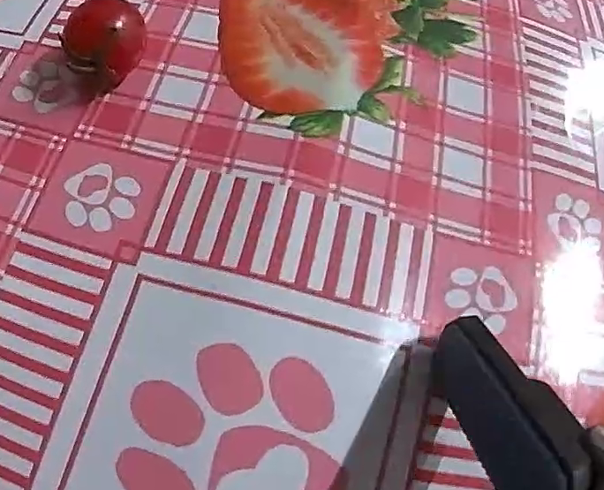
quick q: the point at (x=552, y=354) farther from cam than the point at (x=389, y=17)? Answer: no
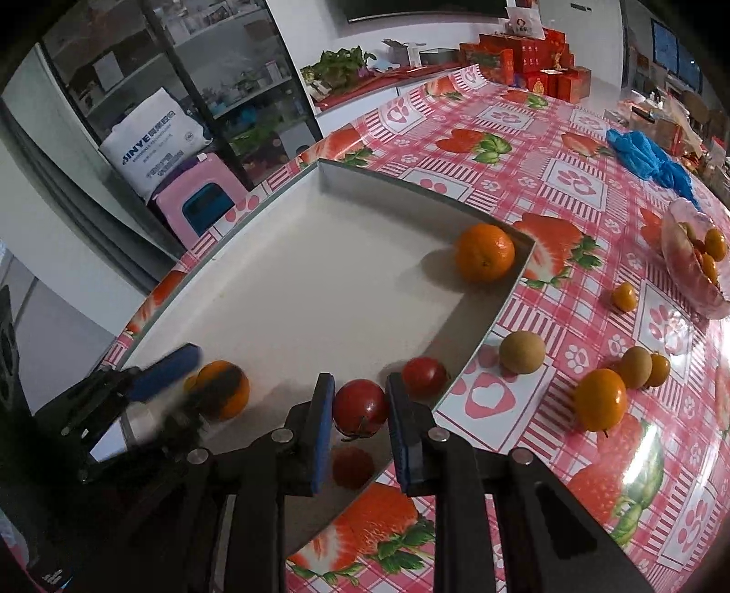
quick q: the point at (x=562, y=350) farther from cam than the point at (x=282, y=482)? Answer: yes
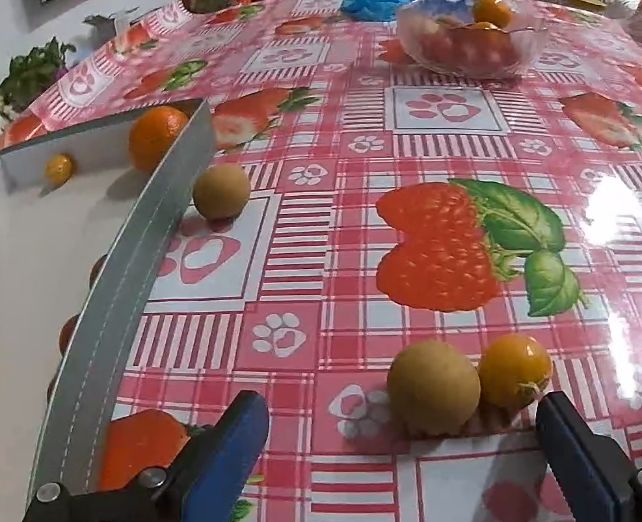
quick q: the point at (x=392, y=118) farther from cam than the point at (x=556, y=282)? Answer: yes
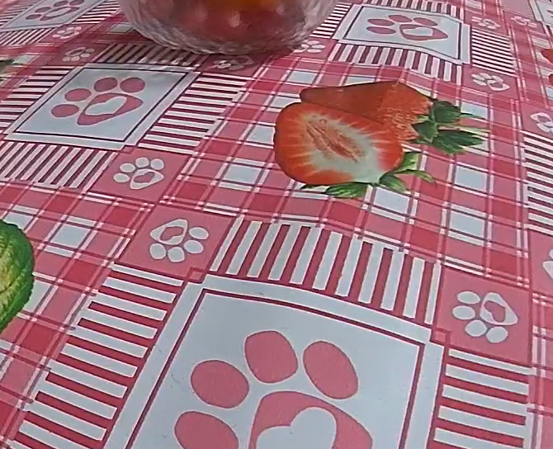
quick q: the point at (x=7, y=112) farther from cam than the point at (x=201, y=362)? Answer: yes
